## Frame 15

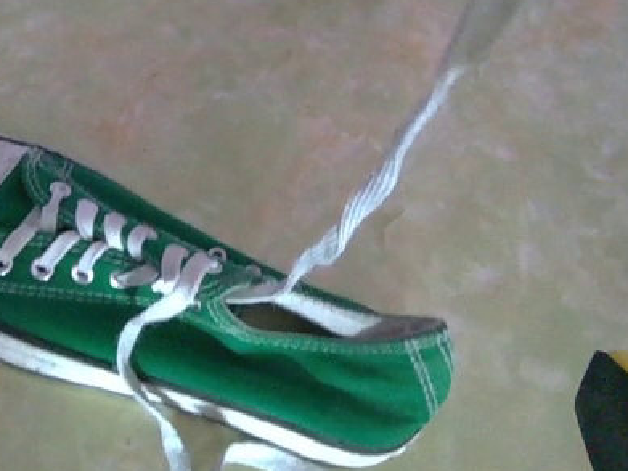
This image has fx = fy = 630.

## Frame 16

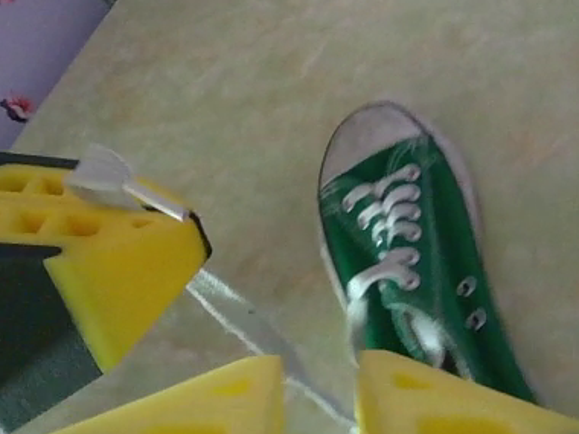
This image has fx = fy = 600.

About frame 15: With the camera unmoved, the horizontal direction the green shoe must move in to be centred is right.
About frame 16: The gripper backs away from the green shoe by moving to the left.
